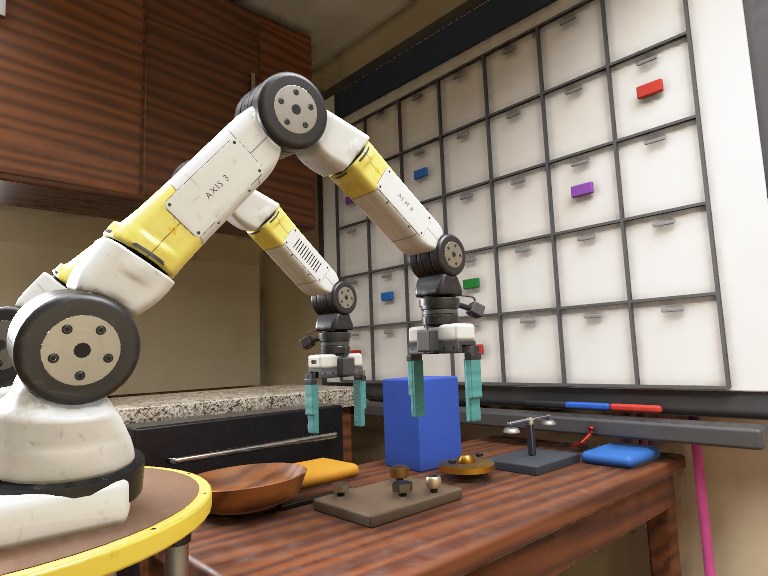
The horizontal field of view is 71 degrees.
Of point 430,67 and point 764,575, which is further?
point 430,67

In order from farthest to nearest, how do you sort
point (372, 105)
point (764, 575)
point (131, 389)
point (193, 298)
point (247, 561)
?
1. point (193, 298)
2. point (131, 389)
3. point (372, 105)
4. point (764, 575)
5. point (247, 561)

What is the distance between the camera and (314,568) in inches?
31.13

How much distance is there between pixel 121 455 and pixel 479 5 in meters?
2.007

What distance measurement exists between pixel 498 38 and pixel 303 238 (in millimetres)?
1318

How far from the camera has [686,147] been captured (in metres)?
1.455

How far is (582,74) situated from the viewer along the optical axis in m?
1.690

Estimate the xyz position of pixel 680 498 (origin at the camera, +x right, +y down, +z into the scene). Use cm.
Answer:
(86.2, 61.2, 156.0)

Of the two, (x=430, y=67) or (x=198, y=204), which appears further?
(x=430, y=67)

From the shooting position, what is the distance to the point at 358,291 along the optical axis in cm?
243.4

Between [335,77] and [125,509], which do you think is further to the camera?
[335,77]

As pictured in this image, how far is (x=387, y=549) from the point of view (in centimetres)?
85.7

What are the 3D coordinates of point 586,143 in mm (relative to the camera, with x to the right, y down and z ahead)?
(629, -449, 1667)

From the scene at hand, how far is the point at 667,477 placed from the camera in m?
1.453

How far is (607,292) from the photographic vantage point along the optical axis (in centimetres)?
159.2

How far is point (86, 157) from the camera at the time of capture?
193.0 centimetres

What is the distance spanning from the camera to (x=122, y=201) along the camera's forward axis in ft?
6.682

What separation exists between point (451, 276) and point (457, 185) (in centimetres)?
120.3

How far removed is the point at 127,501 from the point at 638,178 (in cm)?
149.8

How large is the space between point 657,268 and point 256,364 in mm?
2280

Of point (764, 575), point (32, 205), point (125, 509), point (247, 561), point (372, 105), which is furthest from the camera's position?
point (372, 105)

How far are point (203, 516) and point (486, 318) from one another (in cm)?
139.0

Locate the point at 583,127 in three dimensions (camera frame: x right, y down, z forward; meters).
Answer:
(0.624, -0.502, 1.677)
